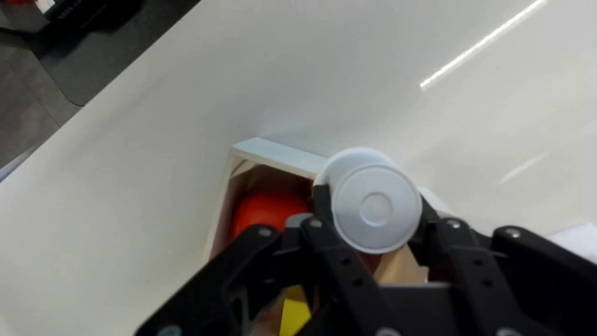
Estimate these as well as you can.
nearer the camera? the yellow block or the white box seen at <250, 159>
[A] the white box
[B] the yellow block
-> A
